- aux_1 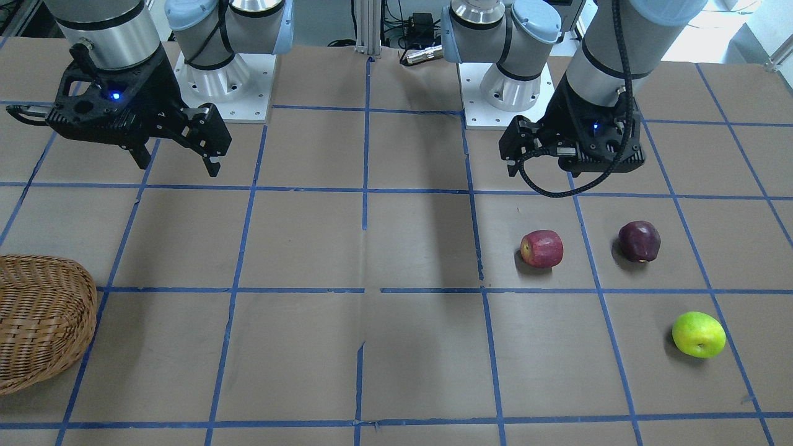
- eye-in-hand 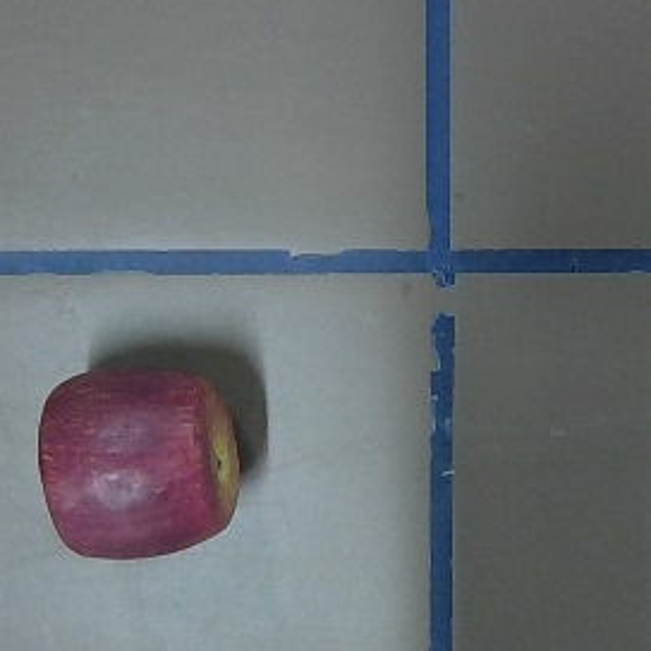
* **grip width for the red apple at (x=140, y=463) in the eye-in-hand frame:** 7.6 centimeters
